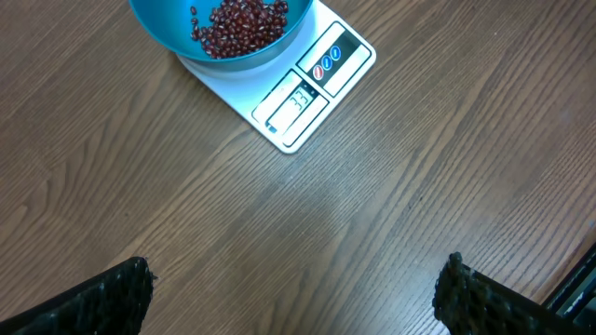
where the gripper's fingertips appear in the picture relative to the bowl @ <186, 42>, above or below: below
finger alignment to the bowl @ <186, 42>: 11.4 centimetres left; 5.3 centimetres up
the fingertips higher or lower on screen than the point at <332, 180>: lower
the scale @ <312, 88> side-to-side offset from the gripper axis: 1.4 centimetres right
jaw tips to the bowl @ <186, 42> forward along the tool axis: 26.1 centimetres
